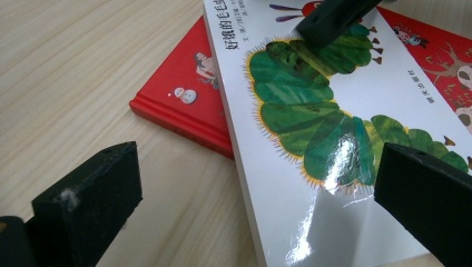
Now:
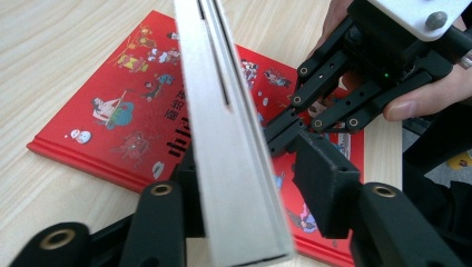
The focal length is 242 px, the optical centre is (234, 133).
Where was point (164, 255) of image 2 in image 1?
on the gripper
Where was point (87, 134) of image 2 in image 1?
[192, 93]
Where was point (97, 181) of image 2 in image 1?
[203, 151]
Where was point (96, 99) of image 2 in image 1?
[198, 54]
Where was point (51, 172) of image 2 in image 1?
[153, 137]
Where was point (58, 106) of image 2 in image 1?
[155, 63]
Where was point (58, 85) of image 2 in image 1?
[154, 40]
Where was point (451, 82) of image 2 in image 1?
out of view
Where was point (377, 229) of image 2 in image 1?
on the gripper
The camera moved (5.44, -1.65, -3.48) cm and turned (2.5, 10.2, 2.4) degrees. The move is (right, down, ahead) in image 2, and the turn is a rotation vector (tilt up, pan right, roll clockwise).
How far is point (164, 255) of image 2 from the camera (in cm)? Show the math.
In image 1: it moves with the camera, so can't triangulate
Depth by eye ≈ 4.8 cm
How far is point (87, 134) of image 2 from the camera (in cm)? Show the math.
In image 1: (192, 93)
Lens distortion: small
Without the rotation = (192, 93) rotated by (-2.5, -10.2, -2.4) degrees = (145, 105)
Parallax in x = 145 − 87 = 58 px
Pixels from centre = 145 − 234 = -89 px
Depth = (focal length × move right − pixels from centre × move ahead) / parallax = (242 × 5.44 − (-89) × (-3.48)) / 58 = (1316.48 − 309.72) / 58 = 1006.76 / 58 = 17.4 cm
